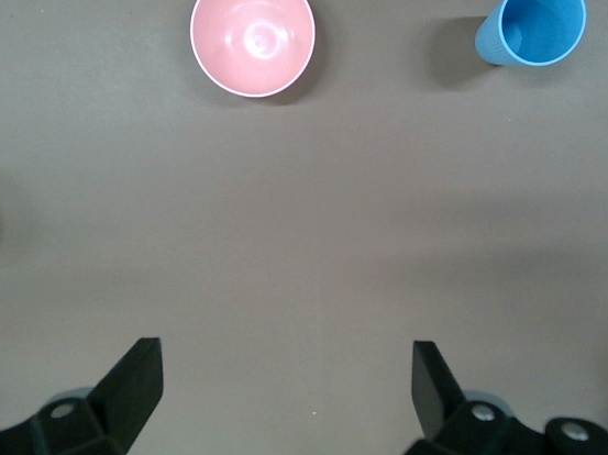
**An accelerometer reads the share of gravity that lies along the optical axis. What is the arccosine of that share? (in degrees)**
around 15°

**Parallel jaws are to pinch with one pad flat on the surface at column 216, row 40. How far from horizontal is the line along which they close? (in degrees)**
around 44°

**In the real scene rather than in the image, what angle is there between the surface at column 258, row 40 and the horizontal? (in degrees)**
around 7°

